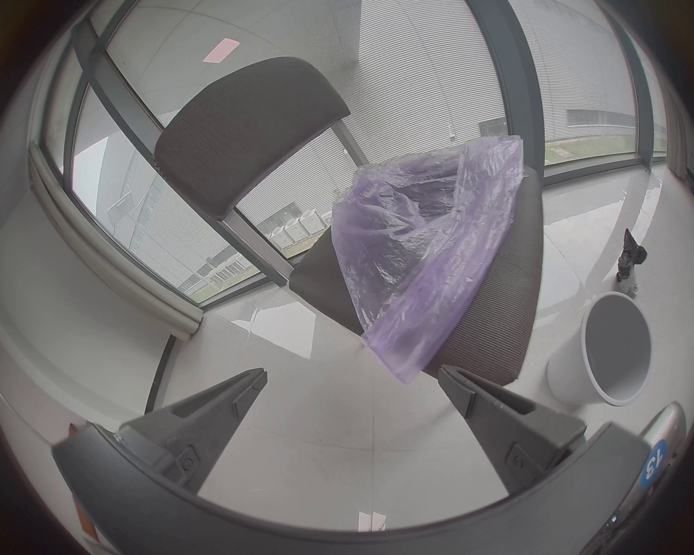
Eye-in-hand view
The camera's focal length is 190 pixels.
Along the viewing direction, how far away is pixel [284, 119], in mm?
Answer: about 268 millimeters
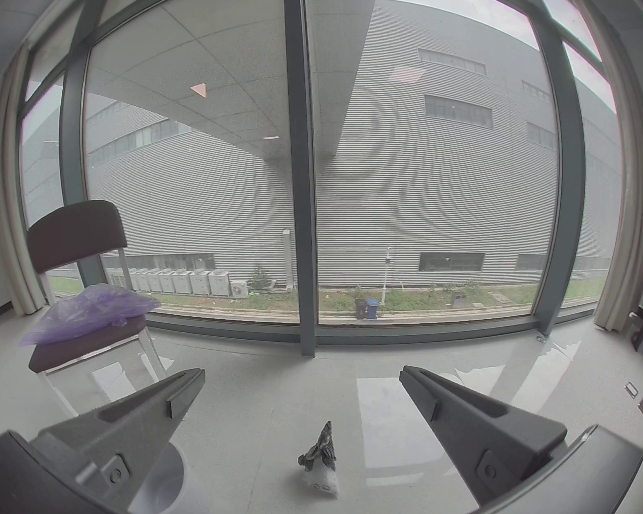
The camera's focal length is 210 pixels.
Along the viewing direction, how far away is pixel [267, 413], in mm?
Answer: about 642 millimeters
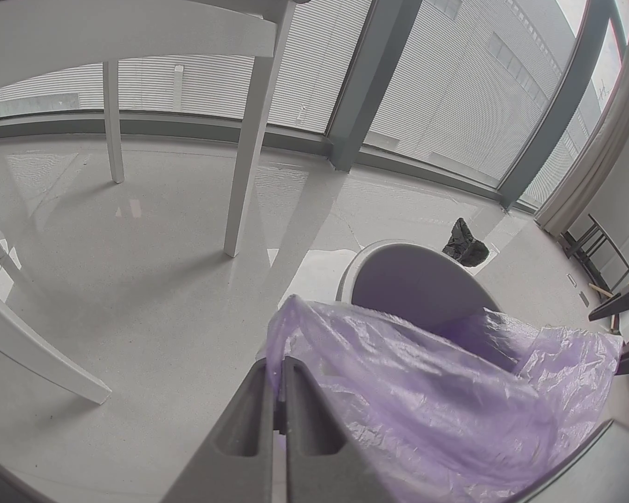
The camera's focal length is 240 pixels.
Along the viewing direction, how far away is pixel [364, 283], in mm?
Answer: about 231 millimeters
